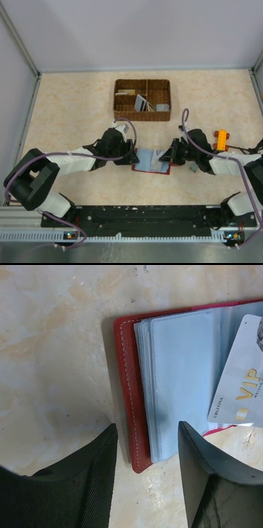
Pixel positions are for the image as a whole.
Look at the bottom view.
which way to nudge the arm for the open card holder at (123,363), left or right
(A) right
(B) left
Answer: B
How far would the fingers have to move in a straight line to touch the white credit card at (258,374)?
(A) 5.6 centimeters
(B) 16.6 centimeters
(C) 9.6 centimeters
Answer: C
